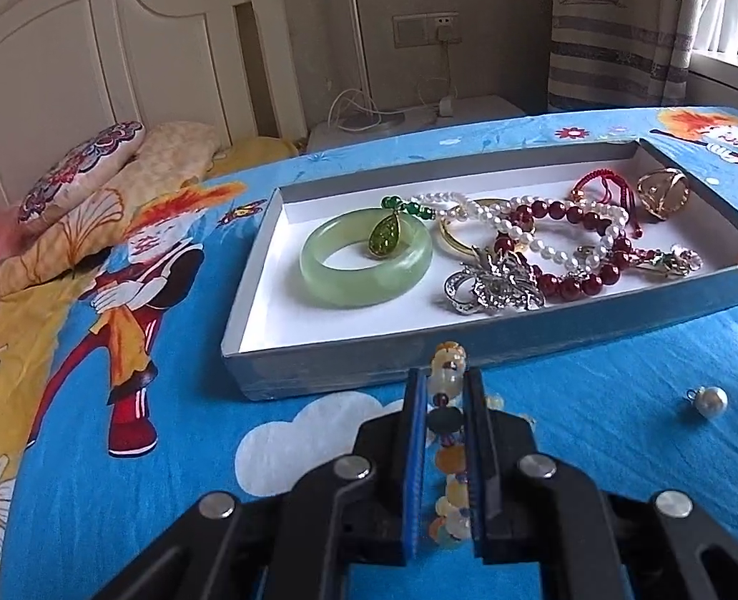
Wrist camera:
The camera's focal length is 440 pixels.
How far is the surface at <687, 194> from where the picture was taken? A rough figure will do. 24 cm
Which is at a greater distance from the camera, the surface at <663, 458> or the surface at <347, 125>? the surface at <347, 125>
Depth of the surface at <603, 261> from the viewer? A rough figure will do. 21 cm
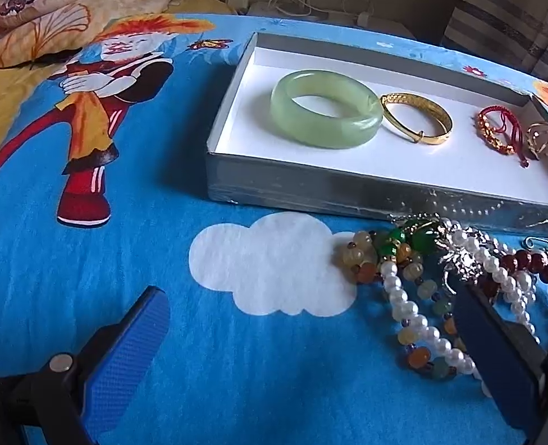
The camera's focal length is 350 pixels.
How far is the surface at <380, 138> from where the picture was taken? A rough figure will do. 23 cm
Which is at a greater distance from the camera, the surface at <123, 145> or the surface at <435, 106>? the surface at <435, 106>
Depth of the surface at <253, 401> from the viewer? A rough figure will do. 12 cm
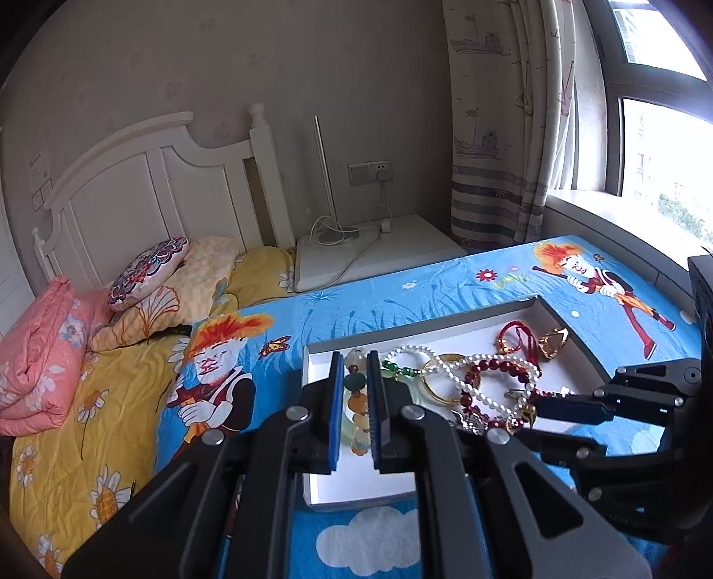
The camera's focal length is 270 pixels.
How far is the surface at <376, 124> from where the picture was taken? A rough figure will do. 91 cm
Which is at a greater distance from the camera, the surface at <219, 424> or the surface at <468, 205>? the surface at <468, 205>
Depth of the surface at <334, 113> from the viewer? A rough figure will do. 87 cm
